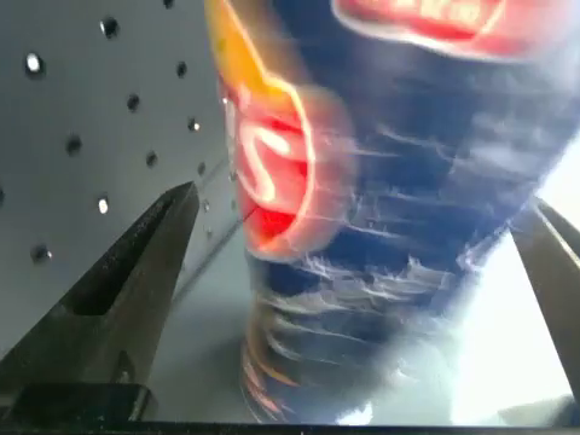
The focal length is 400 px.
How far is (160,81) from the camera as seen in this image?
5.68 inches

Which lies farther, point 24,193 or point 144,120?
point 144,120

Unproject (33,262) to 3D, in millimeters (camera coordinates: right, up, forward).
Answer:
(-75, -13, 122)

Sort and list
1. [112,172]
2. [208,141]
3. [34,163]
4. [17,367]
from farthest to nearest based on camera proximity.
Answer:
[208,141] → [112,172] → [34,163] → [17,367]

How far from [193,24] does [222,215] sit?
0.10 meters

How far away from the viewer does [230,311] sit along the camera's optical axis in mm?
210

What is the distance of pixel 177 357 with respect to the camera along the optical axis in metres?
0.19

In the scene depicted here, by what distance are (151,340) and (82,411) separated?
33 millimetres

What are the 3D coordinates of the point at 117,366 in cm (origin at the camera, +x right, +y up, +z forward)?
(-3.4, -2.9, 8.1)

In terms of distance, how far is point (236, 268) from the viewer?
0.749ft

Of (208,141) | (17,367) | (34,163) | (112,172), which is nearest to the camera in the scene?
(17,367)

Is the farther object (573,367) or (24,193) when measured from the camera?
(24,193)

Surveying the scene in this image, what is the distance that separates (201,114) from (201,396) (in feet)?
0.41

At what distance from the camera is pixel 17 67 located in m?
0.10

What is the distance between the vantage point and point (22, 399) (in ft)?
0.22

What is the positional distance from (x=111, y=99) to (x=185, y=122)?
0.04 metres

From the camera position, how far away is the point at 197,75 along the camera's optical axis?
0.16 metres

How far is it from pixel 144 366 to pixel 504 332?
0.20 m

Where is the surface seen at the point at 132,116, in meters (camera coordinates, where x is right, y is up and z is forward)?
(-0.052, 0.034, 0.138)

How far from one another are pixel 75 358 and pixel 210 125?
0.412 ft

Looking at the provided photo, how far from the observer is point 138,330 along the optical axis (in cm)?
8.9

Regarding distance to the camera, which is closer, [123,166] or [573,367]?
[573,367]

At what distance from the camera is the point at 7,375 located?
7.0 cm
